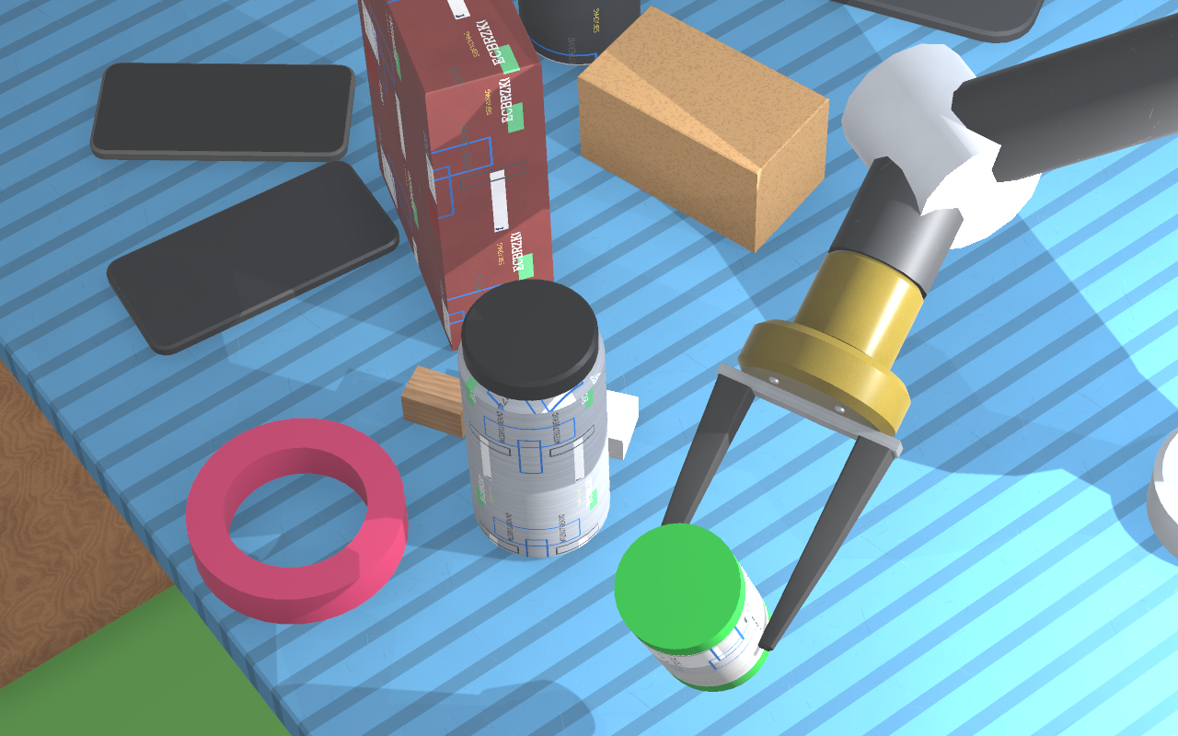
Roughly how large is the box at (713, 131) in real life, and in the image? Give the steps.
Physical span ~ 14.7 cm
Endpoints: (591, 63), (813, 188)
Apparent span = sqrt((813 - 591)**2 + (188 - 63)**2) = 255 px
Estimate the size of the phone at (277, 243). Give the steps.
Physical span ~ 15.8 cm
Endpoints: (128, 314), (375, 198)
Apparent span = sqrt((375 - 128)**2 + (314 - 198)**2) = 273 px
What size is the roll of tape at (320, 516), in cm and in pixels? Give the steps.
Physical span ~ 11.4 cm
Endpoints: (189, 537), (405, 504)
Apparent span = sqrt((405 - 189)**2 + (537 - 504)**2) = 219 px
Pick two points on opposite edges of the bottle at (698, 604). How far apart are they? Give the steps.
Physical span ~ 5.4 cm
Endpoints: (642, 642), (746, 573)
Apparent span = sqrt((746 - 642)**2 + (642 - 573)**2) = 125 px
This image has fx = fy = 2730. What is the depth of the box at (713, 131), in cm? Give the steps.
Distance from the camera = focal length * physical span / apparent span = 2730 * 14.7 / 255 = 157.4 cm
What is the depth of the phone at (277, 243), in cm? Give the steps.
Distance from the camera = focal length * physical span / apparent span = 2730 * 15.8 / 273 = 158.0 cm
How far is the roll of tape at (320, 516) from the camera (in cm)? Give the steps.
Distance from the camera = focal length * physical span / apparent span = 2730 * 11.4 / 219 = 142.1 cm
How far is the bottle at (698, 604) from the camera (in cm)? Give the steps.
Distance from the camera = focal length * physical span / apparent span = 2730 * 5.4 / 125 = 117.9 cm
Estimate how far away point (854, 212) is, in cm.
128.5
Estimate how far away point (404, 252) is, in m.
1.56
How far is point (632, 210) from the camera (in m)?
1.58
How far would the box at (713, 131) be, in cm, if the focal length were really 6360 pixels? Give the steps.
Distance from the camera = focal length * physical span / apparent span = 6360 * 14.7 / 255 = 366.6 cm
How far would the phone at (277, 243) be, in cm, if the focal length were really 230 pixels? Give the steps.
Distance from the camera = focal length * physical span / apparent span = 230 * 15.8 / 273 = 13.3 cm
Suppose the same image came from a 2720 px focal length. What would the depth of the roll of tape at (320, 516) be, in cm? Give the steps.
Distance from the camera = focal length * physical span / apparent span = 2720 * 11.4 / 219 = 141.6 cm
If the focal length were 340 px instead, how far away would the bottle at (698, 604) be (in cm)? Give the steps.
Distance from the camera = focal length * physical span / apparent span = 340 * 5.4 / 125 = 14.7 cm
